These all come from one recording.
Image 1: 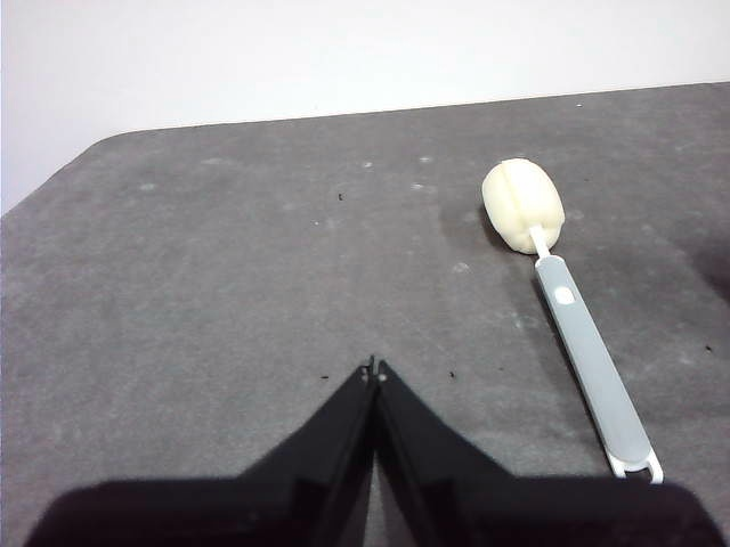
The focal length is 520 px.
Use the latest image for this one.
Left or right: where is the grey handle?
right
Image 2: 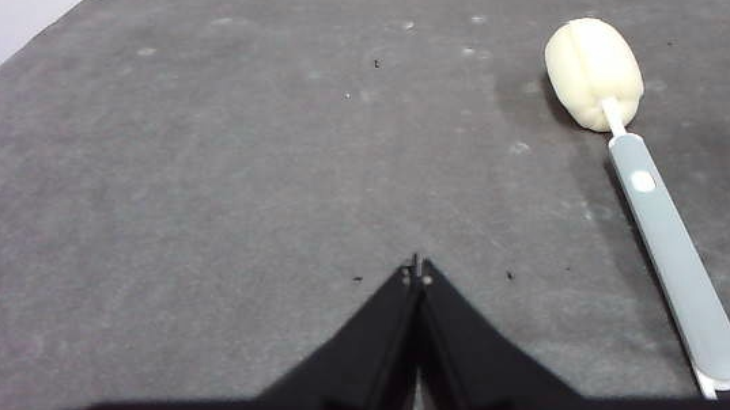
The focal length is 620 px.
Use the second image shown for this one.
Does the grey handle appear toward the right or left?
right
